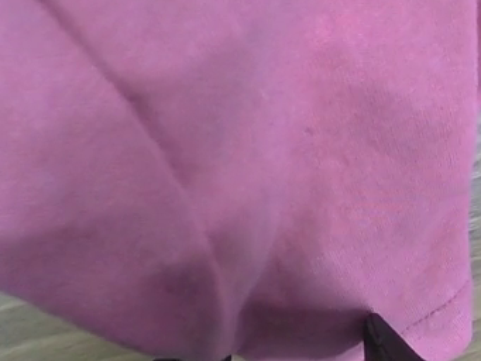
Tell me the gap between the fingertips and the pink fabric at (x=186, y=127).
Answer: 0.065 metres.
